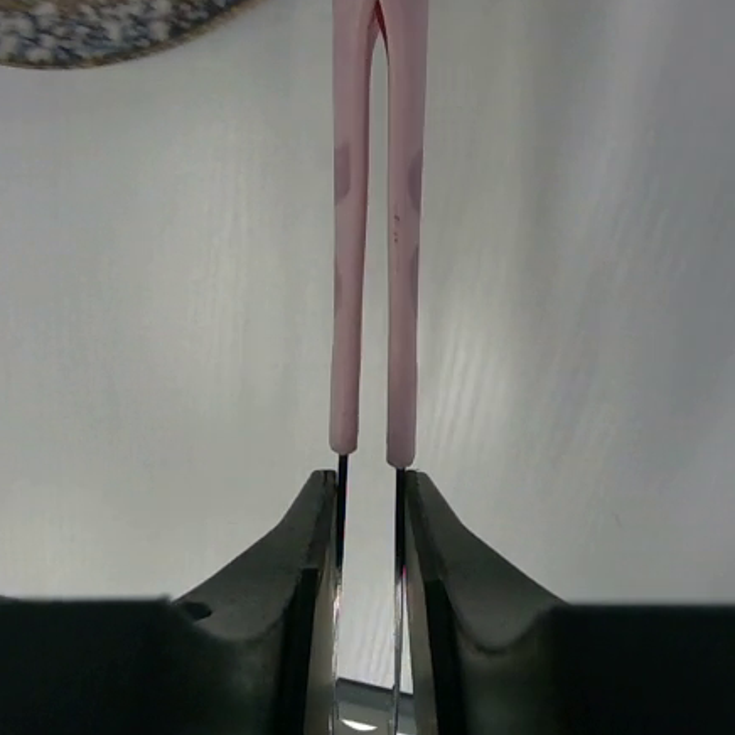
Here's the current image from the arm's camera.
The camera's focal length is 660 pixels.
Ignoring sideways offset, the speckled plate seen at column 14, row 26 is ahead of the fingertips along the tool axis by 134 millimetres.
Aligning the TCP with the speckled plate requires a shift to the left.
